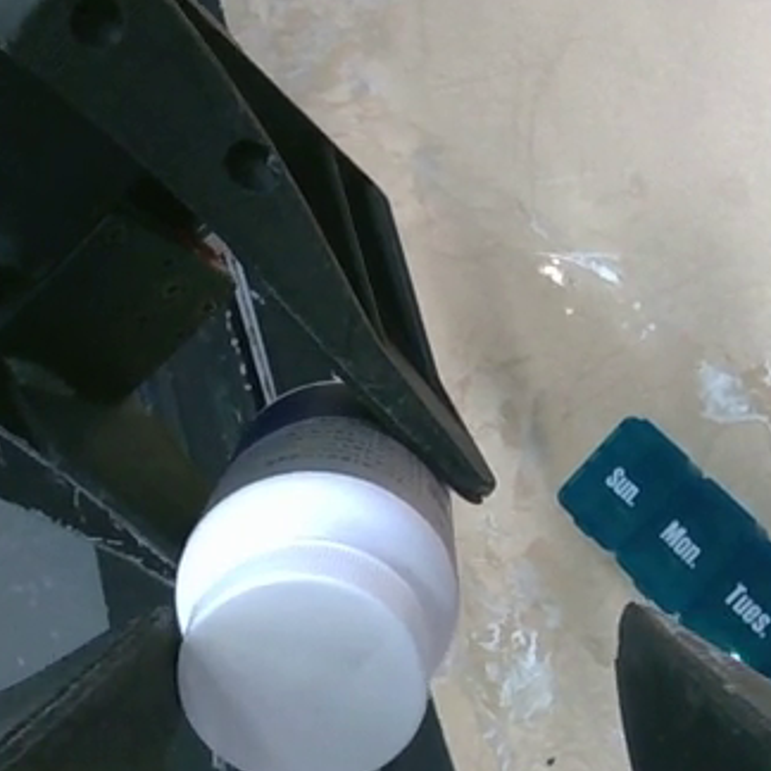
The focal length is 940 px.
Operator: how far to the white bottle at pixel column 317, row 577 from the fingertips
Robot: Approximately 1.9 cm
